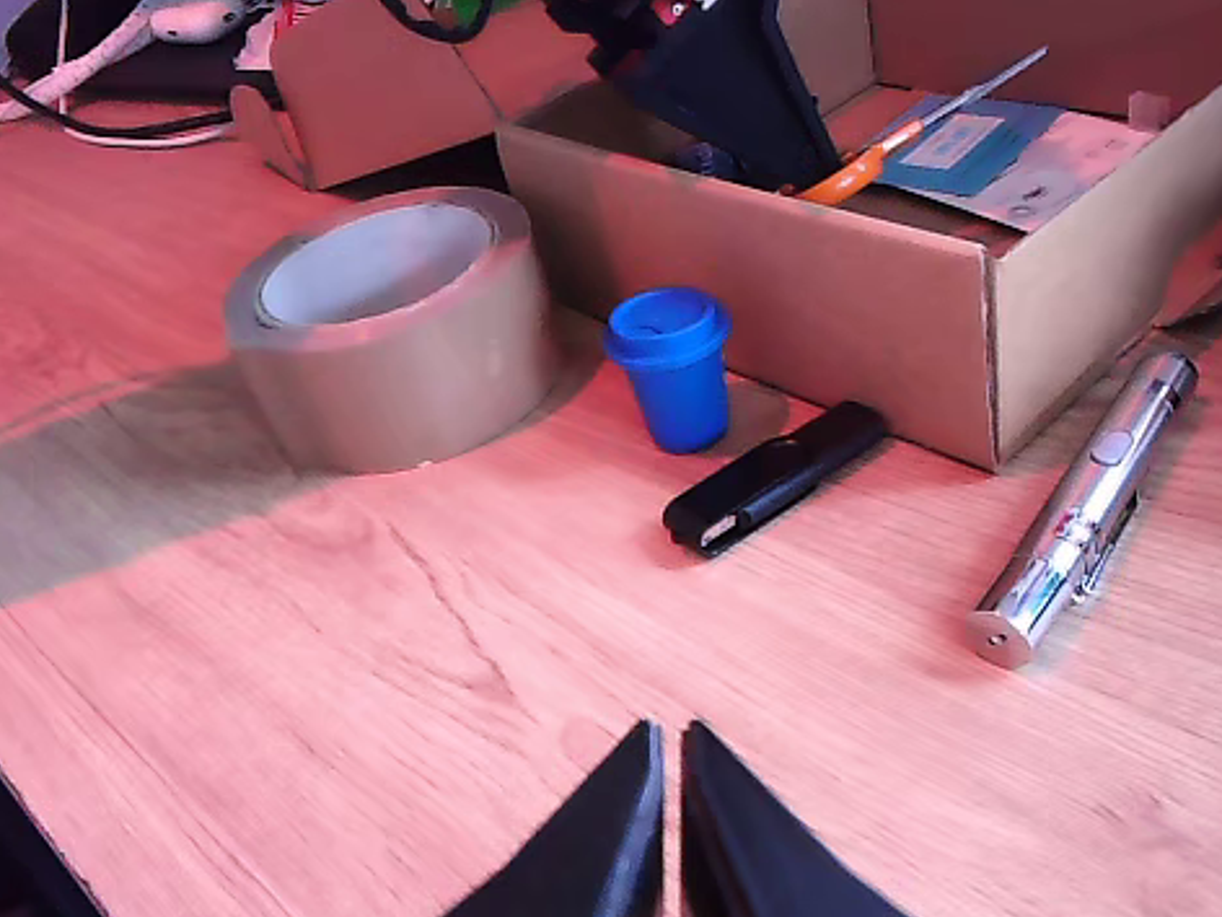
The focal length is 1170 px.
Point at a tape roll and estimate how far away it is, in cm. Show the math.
Pixel: (389, 325)
Endpoints: (241, 372), (545, 296)
Apparent size = √((545 - 241)² + (372 - 296)²) = 313 px
True size ≈ 10.2 cm
Depth = focal length · true size / apparent size = 1170 · 10.2 / 313 = 38.1 cm
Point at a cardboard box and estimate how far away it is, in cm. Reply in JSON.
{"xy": [902, 304], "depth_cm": 30.5}
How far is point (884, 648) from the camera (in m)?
0.28
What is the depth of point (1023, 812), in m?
0.24
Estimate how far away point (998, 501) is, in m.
0.31
